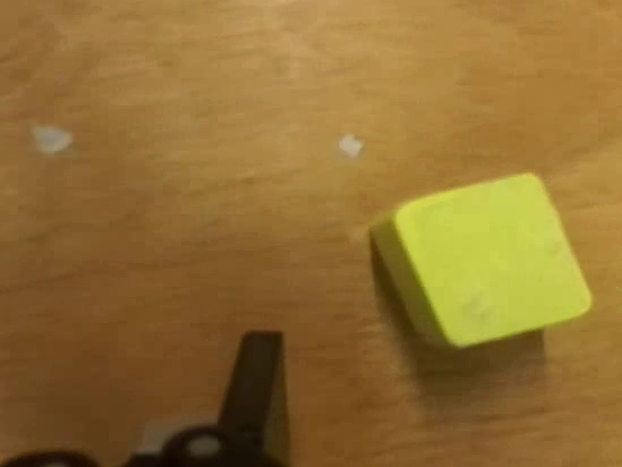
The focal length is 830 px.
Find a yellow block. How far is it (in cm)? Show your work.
Location: (492, 263)
Edge pixels: (455, 188), (503, 339)
Size in pixels = sqrt((503 - 455)**2 + (339 - 188)**2) = 158 px
Physical size ~ 3.6 cm
Depth = focal length * physical size / size in pixels = 830 * 3.6 / 158 = 18.9 cm
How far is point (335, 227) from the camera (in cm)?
21.0
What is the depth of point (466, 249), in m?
0.188
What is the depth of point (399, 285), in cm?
20.1
